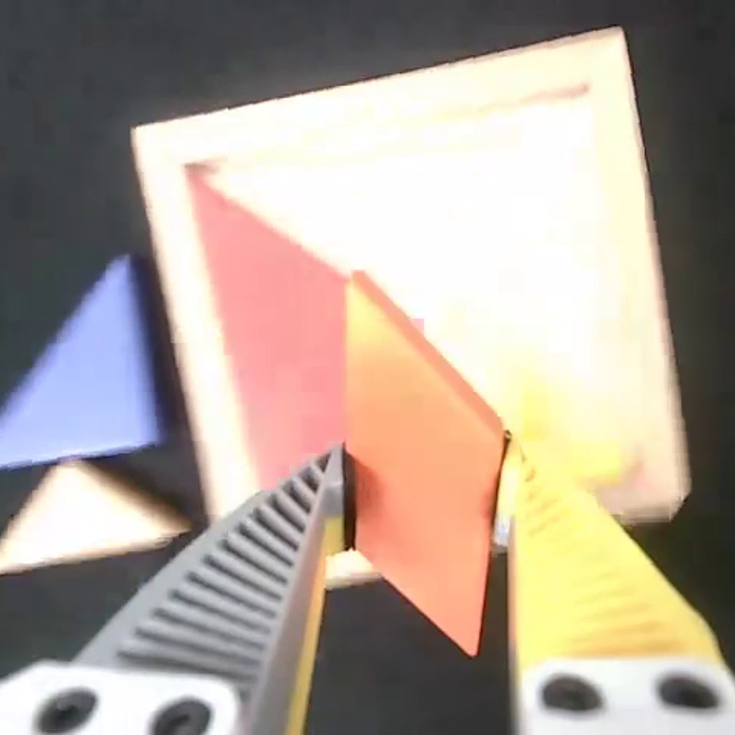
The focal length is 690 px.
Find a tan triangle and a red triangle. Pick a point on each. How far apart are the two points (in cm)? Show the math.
Tan triangle: pixel (74, 513), depth ≈ 17.7 cm
Red triangle: pixel (264, 328), depth ≈ 16.8 cm
Gap in the image plane ≈ 6.8 cm
Depth gap = 17.7 - 16.8 = 0.9 cm
Total distance = √(gap in the image plane² + depth gap²) = √(6.8² + 0.9²) = 6.9 cm
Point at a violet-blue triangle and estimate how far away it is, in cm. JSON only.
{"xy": [77, 385], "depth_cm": 16.9}
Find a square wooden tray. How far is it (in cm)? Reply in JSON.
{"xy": [631, 230], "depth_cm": 17.4}
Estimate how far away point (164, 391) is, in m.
0.17
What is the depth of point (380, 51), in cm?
16.7
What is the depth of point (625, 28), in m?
0.17
